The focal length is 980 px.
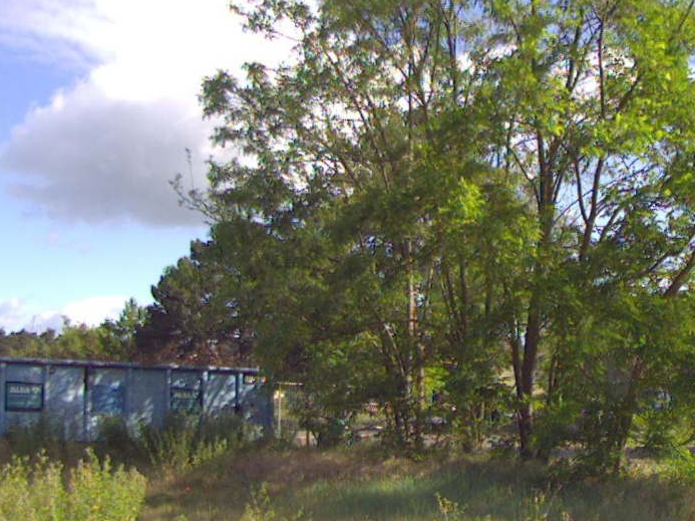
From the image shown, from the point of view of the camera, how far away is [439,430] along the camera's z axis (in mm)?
14573

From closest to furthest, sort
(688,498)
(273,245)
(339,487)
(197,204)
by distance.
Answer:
1. (688,498)
2. (339,487)
3. (273,245)
4. (197,204)

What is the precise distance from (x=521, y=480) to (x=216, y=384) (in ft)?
28.3

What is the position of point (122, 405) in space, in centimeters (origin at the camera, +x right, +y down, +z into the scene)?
(-413, 257, 1799)

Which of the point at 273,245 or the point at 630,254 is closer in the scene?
the point at 630,254

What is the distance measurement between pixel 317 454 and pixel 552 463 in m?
3.66

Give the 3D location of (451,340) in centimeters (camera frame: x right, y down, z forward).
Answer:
(147, 108, 1386)

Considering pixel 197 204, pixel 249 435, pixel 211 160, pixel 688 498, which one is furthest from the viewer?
pixel 197 204

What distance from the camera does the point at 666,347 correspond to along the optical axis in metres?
10.8

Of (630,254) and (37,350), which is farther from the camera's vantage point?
(37,350)

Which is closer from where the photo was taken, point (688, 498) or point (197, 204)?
point (688, 498)

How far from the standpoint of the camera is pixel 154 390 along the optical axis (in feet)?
60.2

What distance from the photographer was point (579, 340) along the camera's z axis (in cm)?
1011

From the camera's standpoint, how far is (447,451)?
44.1 feet

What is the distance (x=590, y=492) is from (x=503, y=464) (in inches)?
56.9

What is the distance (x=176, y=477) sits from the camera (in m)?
12.7

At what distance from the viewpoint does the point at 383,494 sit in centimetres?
1099

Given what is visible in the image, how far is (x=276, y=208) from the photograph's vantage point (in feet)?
50.8

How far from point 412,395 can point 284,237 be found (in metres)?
3.67

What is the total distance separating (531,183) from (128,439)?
781cm

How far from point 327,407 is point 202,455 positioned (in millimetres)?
5436

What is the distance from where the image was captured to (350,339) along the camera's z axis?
54.8 ft

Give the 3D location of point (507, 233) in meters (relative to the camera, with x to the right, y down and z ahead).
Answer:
(1.85, -0.29, 11.41)
